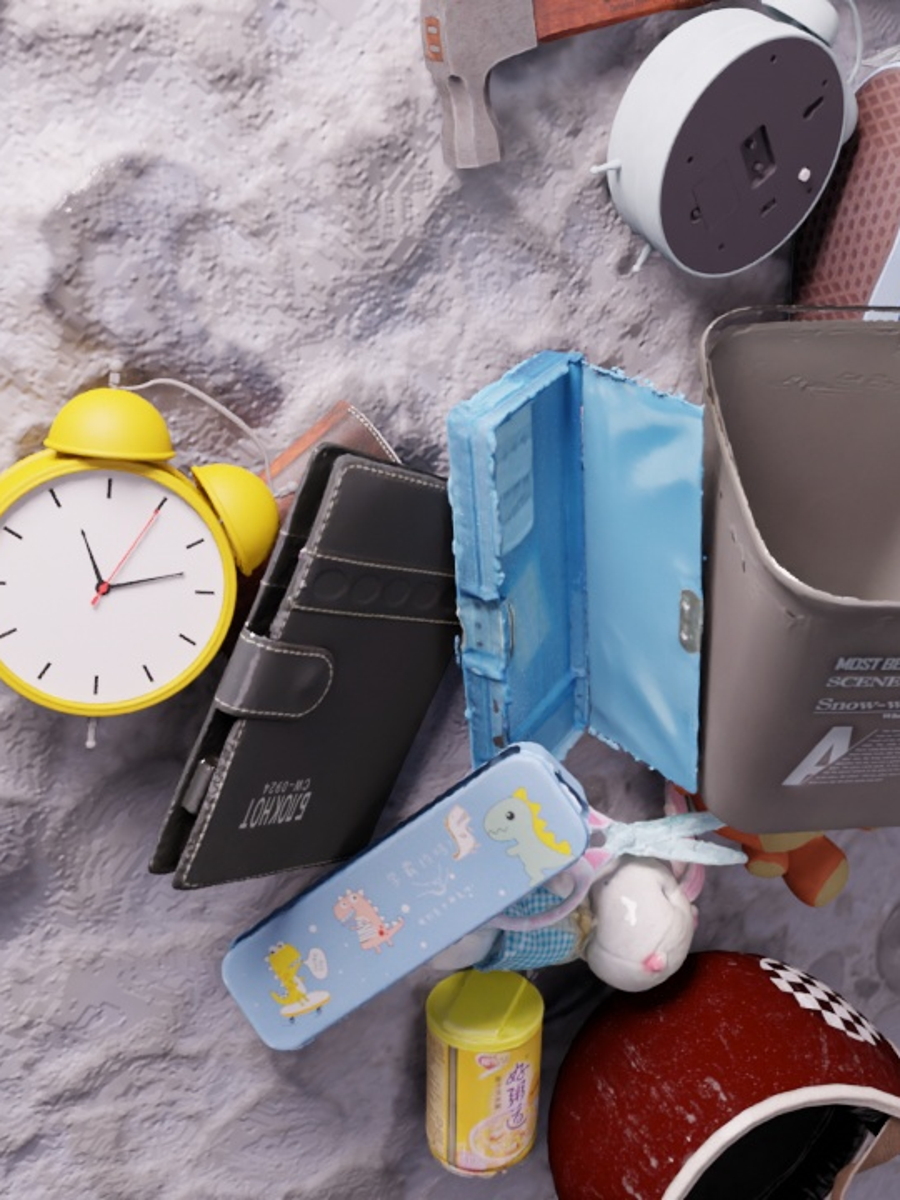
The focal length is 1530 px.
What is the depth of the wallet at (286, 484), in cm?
72.1
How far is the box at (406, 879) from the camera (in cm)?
76.9
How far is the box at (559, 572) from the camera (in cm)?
75.5
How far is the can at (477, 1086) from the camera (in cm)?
89.2
